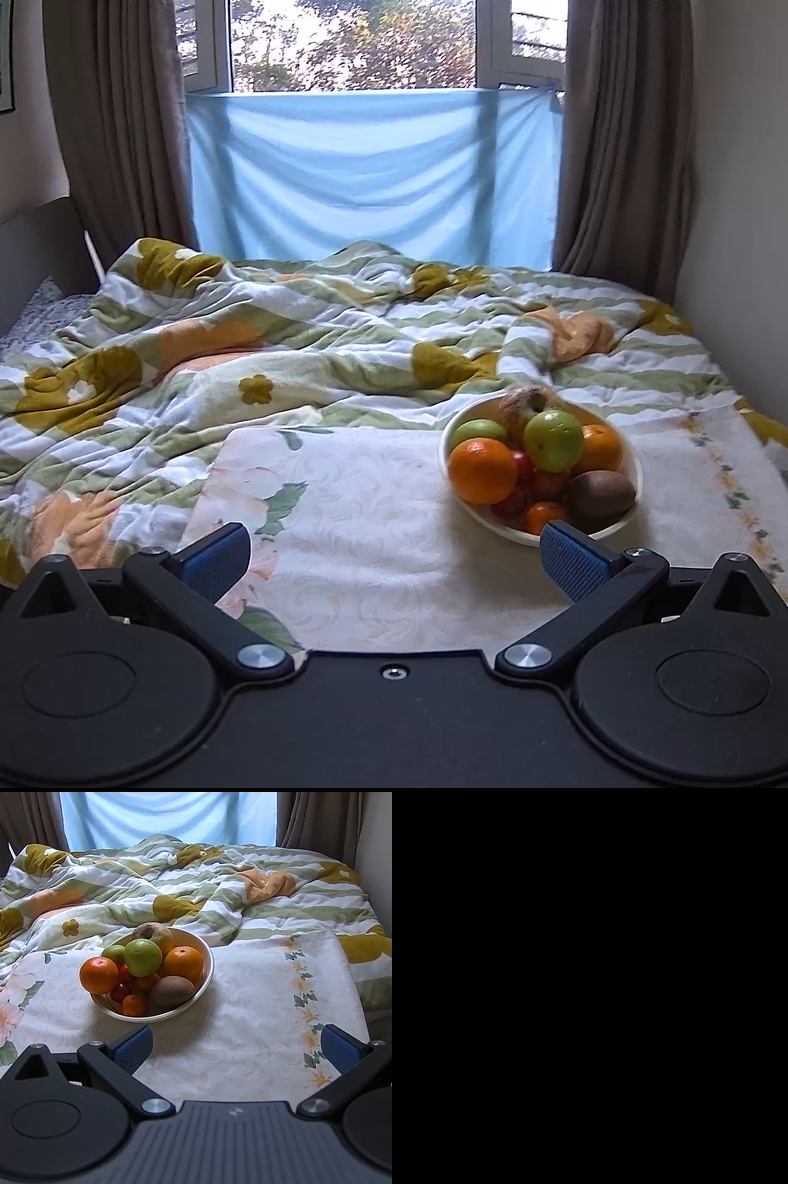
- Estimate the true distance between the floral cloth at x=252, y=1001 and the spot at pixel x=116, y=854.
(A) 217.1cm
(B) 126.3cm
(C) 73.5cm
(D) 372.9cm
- B
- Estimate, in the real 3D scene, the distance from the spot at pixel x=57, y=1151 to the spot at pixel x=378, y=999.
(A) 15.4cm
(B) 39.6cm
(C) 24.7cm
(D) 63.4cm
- D
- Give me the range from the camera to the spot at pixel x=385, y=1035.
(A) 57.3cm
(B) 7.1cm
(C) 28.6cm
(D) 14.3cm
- A
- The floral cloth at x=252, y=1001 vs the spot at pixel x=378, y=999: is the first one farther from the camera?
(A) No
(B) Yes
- A
